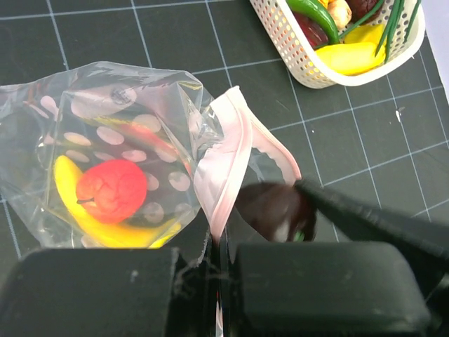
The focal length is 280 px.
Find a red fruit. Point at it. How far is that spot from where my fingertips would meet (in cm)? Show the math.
Where the fingertips would meet: pixel (218, 203), depth ~ 14.9 cm
Red fruit: pixel (111, 189), depth ~ 30.1 cm
Ahead = object depth - fingertip depth = 30.1 - 14.9 = 15.2 cm
Right of the fingertips ~ -12.2 cm
Down from the fingertips ~ 0.4 cm
Distance = sqrt(ahead**2 + right**2 + down**2) = sqrt(15.2**2 + (-12.2)**2 + 0.4**2) = 19.5 cm
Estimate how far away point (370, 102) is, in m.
0.491
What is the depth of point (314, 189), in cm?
16.7
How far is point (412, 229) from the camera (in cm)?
13.4
